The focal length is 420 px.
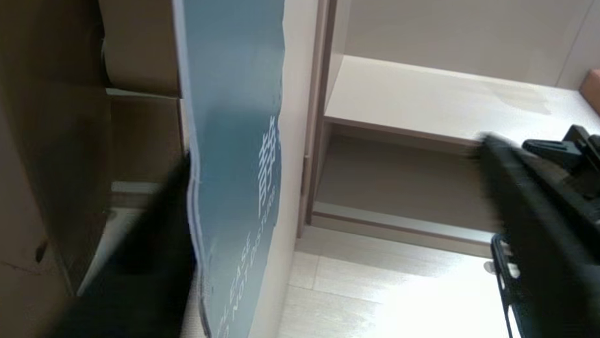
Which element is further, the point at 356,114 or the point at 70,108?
the point at 356,114

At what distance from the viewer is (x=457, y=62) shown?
1502 millimetres

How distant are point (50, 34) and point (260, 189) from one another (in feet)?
0.210

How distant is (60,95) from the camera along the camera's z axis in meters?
0.081

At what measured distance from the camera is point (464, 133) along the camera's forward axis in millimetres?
1172

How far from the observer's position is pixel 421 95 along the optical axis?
53.31 inches

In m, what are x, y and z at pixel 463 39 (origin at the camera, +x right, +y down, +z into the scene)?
(0.579, -0.455, 1.448)

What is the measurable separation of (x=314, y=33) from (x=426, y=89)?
592mm

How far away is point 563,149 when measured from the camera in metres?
0.548

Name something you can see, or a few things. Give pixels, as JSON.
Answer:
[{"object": "sign", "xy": [233, 85]}]

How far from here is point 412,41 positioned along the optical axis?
1491 mm

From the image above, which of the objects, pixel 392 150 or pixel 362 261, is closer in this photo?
pixel 362 261

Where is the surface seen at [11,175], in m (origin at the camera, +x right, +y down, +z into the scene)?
(-0.050, 0.001, 0.074)

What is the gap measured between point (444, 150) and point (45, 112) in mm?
1772

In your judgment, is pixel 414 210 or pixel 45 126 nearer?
pixel 45 126

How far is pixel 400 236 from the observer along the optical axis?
1366mm

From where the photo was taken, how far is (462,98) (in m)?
1.359

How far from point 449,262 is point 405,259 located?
149mm
